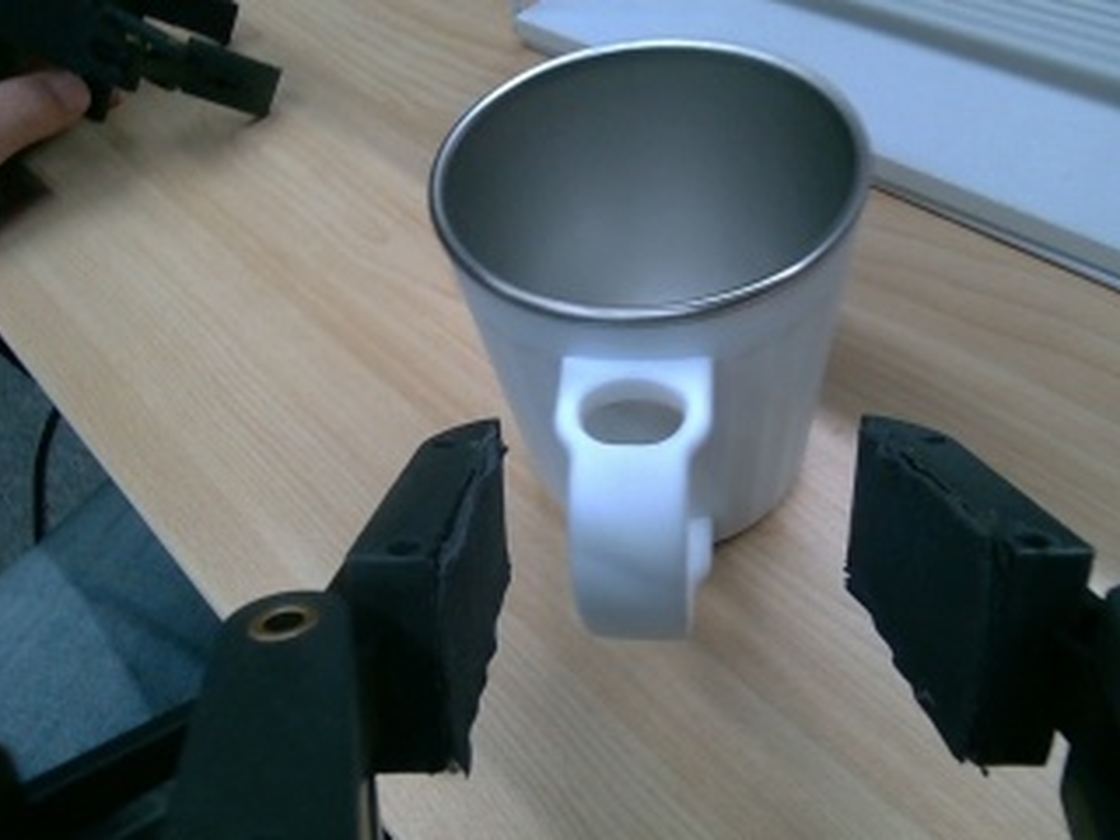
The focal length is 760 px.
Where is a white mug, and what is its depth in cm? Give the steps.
Pixel: (649, 176)
Edge pixels: (602, 50), (773, 509)
Size in the image = sqrt((773 - 602)**2 + (509 - 50)**2) = 490 px
Physical size ~ 12.3 cm
Distance = focal length * physical size / size in the image = 760 * 12.3 / 490 = 19.1 cm
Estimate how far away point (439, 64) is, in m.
0.366
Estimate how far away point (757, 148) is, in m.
0.180
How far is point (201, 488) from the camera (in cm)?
23.7
